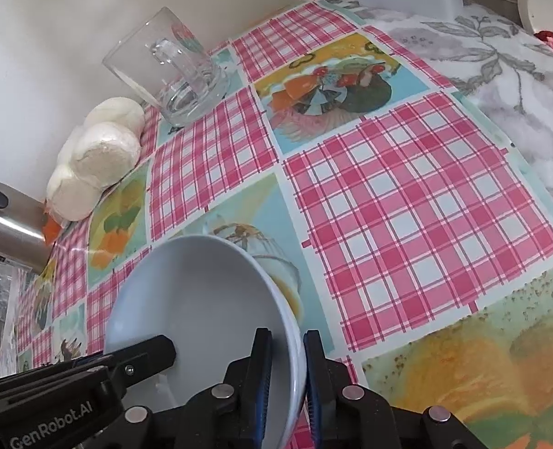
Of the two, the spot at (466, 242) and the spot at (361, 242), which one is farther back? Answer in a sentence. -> Between the spot at (361, 242) and the spot at (466, 242), the one that lies farther from the camera is the spot at (361, 242).
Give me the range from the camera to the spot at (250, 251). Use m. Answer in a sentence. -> The distance from the camera to the spot at (250, 251) is 0.17m.
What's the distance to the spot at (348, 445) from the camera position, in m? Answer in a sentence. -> The spot at (348, 445) is at a depth of 0.06m.
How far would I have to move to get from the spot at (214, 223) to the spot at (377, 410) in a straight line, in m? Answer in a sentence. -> The distance from the spot at (214, 223) to the spot at (377, 410) is 0.15m.
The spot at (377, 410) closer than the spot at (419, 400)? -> yes
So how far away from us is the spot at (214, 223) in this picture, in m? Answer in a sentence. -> The range from the camera to the spot at (214, 223) is 0.19m.
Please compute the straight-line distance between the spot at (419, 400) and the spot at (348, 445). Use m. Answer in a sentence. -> The real-world distance between the spot at (419, 400) and the spot at (348, 445) is approximately 0.06m.
